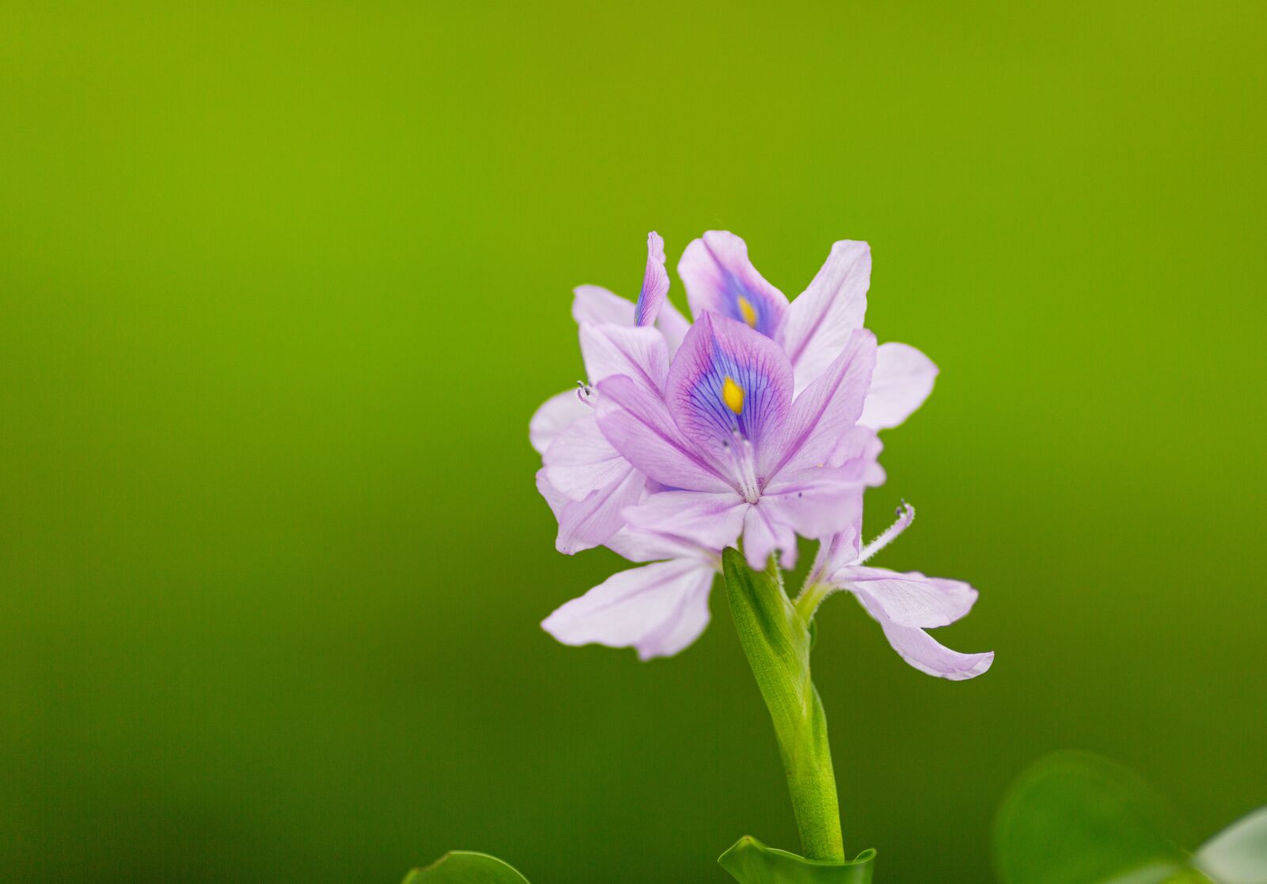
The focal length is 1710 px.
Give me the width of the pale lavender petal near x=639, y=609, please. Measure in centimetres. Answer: 1.6
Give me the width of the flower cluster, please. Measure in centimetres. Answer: 8.1
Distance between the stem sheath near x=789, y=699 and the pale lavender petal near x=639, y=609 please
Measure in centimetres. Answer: 3.4
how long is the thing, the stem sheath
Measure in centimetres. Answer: 5.3
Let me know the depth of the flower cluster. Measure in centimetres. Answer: 30.3
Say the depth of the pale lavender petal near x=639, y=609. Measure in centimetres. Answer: 30.1
